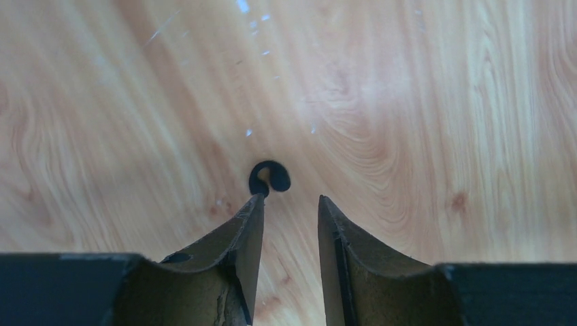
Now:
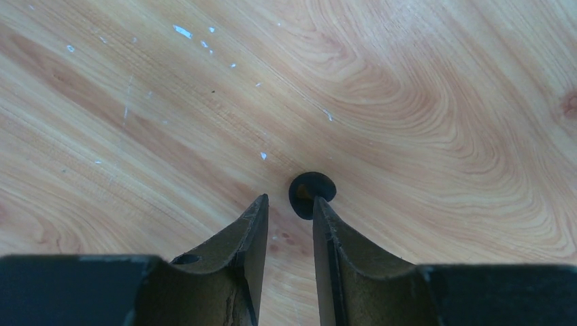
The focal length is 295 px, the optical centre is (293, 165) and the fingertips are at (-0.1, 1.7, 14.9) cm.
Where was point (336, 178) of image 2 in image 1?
[293, 177]
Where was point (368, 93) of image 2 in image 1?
[347, 127]
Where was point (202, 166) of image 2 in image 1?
[193, 114]
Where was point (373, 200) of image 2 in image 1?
[310, 208]
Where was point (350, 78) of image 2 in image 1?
[341, 110]
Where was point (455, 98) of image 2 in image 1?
[398, 162]
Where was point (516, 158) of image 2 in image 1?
[414, 222]
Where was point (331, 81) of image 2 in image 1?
[327, 105]
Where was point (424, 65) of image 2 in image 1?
[391, 129]
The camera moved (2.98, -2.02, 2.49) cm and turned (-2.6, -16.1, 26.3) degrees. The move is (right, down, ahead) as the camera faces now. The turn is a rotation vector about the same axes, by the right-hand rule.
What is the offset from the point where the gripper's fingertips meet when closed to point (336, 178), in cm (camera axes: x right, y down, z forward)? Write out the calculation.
In image 1: (293, 177)
Lens distortion: small
Corrected for the turn = (293, 177) rotated by (2.6, 16.1, -26.3) degrees = (378, 144)
Disparity in x = 378 - 336 = 42 px
Pixels from centre = 378 - 293 = 85 px
Depth = (focal length * move right - pixels from centre * move ahead) / disparity = (295 * 2.98 - 85 * 2.49) / 42 = (879.1 - 211.65) / 42 = 667.45 / 42 = 15.9 cm
Right of the camera = (x - centre x) * depth / focal length = (336 - 293) * 15.9 / 295 = 2.3 cm
Down from the camera = (y - centre y) * depth / focal length = (178 - 165) * 15.9 / 295 = 0.7 cm
From the fingertips = (right, down, depth) - fingertips = (2.3, 0.7, 15.9) - (-0.1, 1.7, 14.9) = (2.4, -1.0, 1.0) cm
Between the fingers? maybe
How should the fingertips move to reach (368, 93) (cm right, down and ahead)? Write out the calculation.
In image 1: (347, 127)
Lens distortion: small
Corrected for the turn = (347, 127) rotated by (2.6, 16.1, -26.3) degrees = (409, 68)
Disparity in x = 409 - 368 = 41 px
Pixels from centre = 409 - 293 = 116 px
Depth = (focal length * move right - pixels from centre * move ahead) / disparity = (295 * 2.98 - 116 * 2.49) / 41 = (879.1 - 288.84) / 41 = 590.26 / 41 = 14.4 cm
Right of the camera = (x - centre x) * depth / focal length = (368 - 293) * 14.4 / 295 = 3.7 cm
Down from the camera = (y - centre y) * depth / focal length = (93 - 165) * 14.4 / 295 = -3.5 cm
From the fingertips = (right, down, depth) - fingertips = (3.7, -3.5, 14.4) - (-0.1, 1.7, 14.9) = (3.8, -5.2, -0.5) cm
Between the fingers? no
